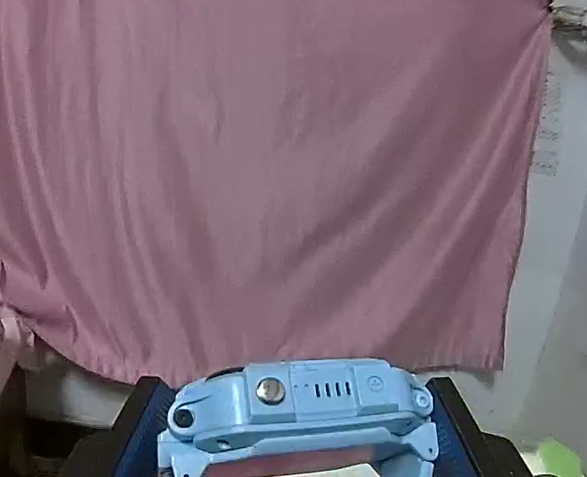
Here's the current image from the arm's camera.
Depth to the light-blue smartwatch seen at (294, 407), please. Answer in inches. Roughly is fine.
~3 inches.
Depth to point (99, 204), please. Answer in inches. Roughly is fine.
~43 inches.
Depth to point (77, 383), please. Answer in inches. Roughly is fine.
~46 inches.
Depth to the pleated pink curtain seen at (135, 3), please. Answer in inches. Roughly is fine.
~39 inches.
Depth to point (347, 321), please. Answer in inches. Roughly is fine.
~48 inches.
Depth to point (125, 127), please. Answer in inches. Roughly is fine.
~42 inches.
